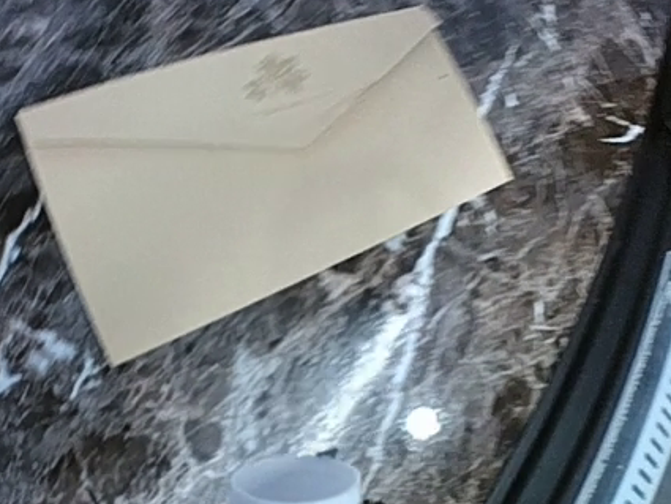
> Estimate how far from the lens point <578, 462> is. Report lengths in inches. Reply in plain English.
The depth is 10.4 inches.
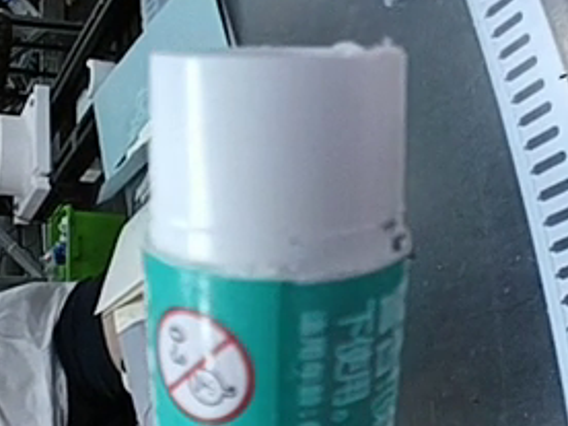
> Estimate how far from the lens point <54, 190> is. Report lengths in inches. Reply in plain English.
The depth is 33.6 inches.
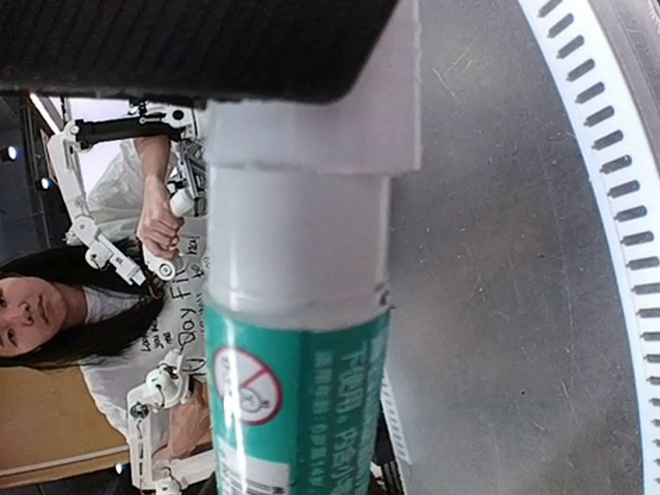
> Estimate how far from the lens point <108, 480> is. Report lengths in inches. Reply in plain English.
The depth is 175.8 inches.
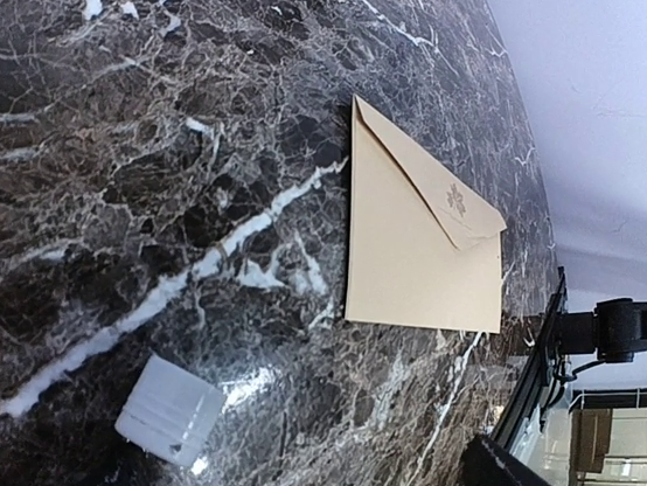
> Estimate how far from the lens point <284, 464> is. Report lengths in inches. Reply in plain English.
The depth is 5.2 inches.
